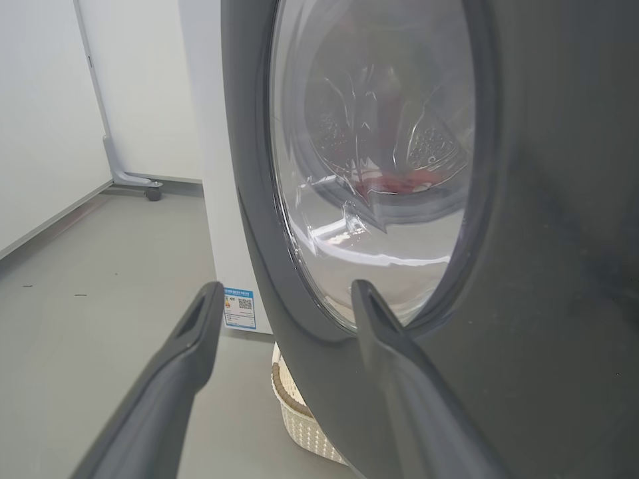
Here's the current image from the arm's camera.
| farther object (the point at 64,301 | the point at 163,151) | the point at 163,151 |
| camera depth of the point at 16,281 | 71.1 cm |
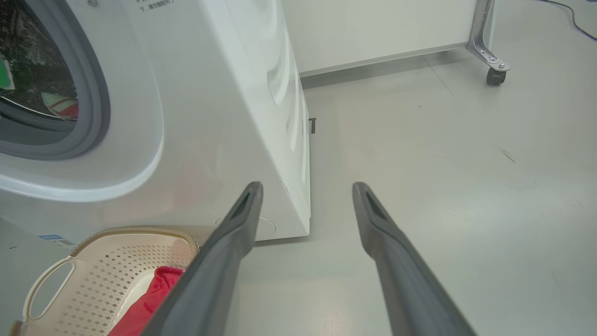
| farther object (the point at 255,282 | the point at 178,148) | the point at 255,282 |
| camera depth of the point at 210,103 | 22.0 cm |
